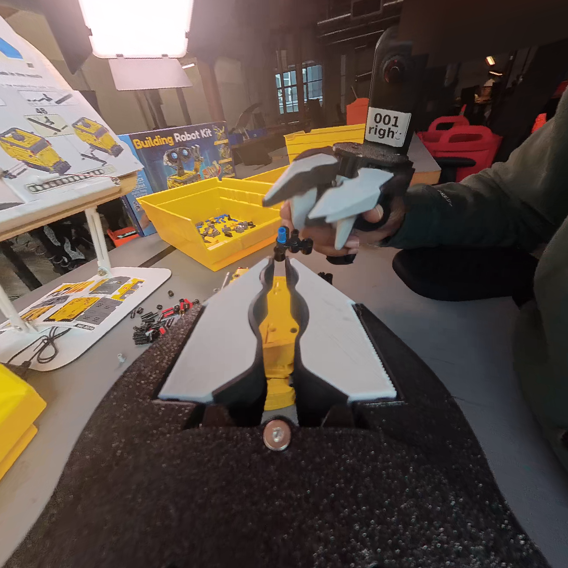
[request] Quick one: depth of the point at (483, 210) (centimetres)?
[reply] 31
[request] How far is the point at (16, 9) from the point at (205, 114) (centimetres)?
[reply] 203
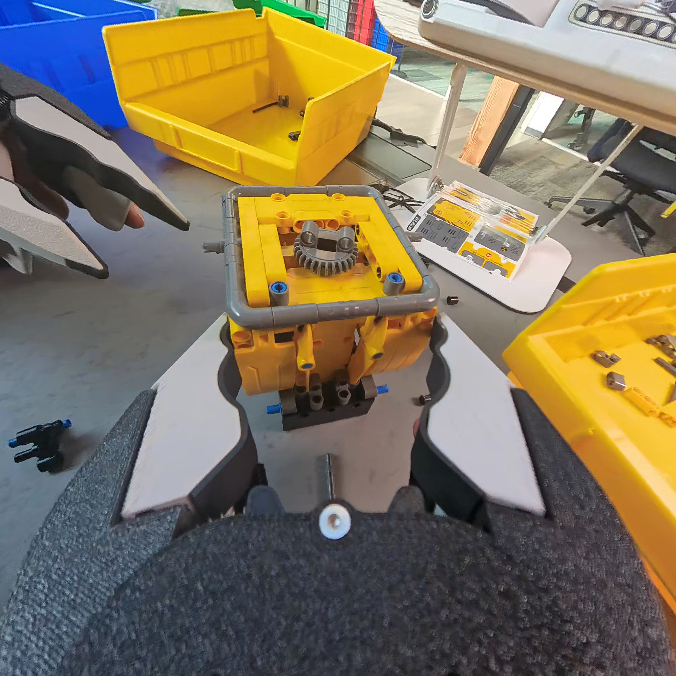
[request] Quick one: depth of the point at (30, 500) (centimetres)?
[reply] 14
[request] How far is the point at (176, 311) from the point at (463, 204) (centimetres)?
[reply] 35
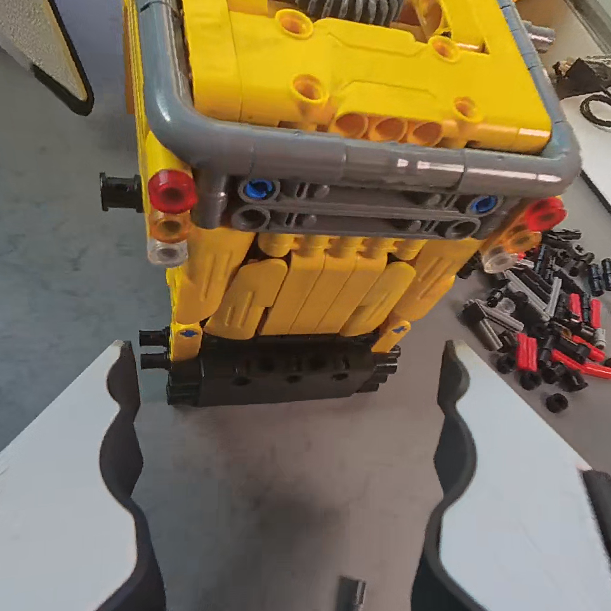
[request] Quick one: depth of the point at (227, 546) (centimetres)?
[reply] 14
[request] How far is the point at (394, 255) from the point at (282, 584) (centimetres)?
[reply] 10
